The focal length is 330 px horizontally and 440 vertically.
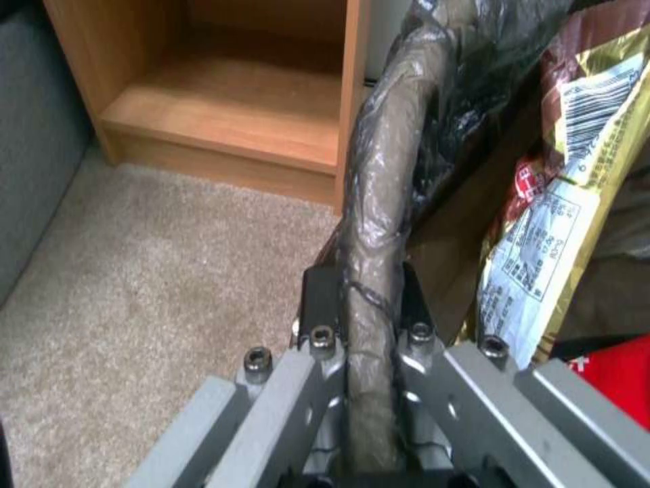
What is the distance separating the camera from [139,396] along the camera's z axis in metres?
0.361

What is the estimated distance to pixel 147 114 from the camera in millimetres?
518

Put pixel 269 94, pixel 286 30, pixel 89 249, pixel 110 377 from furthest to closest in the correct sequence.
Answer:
pixel 286 30
pixel 269 94
pixel 89 249
pixel 110 377

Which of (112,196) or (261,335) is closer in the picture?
(261,335)

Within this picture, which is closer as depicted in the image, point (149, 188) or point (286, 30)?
point (149, 188)

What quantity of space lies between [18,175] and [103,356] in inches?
8.46

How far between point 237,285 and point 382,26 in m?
0.496

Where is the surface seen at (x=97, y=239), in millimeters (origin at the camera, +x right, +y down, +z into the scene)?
(-329, -7, 470)

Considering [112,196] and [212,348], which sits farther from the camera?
[112,196]

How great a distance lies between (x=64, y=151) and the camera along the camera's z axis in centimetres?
49.8

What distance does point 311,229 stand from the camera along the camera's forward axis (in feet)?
1.630

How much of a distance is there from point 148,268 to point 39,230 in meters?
0.164

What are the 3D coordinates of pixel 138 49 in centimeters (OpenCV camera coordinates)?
(-32.4, -25.4, 56.6)

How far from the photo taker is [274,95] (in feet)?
1.853

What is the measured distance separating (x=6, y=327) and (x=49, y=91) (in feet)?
0.809

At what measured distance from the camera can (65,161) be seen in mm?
502

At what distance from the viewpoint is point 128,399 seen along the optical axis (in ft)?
1.178

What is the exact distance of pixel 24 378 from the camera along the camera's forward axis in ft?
1.203

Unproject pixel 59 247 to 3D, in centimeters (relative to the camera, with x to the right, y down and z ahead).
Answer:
(-37.5, 0.2, 45.9)

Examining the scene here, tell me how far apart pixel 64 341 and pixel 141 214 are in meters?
0.166

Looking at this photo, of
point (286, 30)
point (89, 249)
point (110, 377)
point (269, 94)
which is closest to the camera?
point (110, 377)

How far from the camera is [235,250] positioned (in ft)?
1.542

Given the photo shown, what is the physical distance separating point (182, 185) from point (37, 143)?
0.613 feet
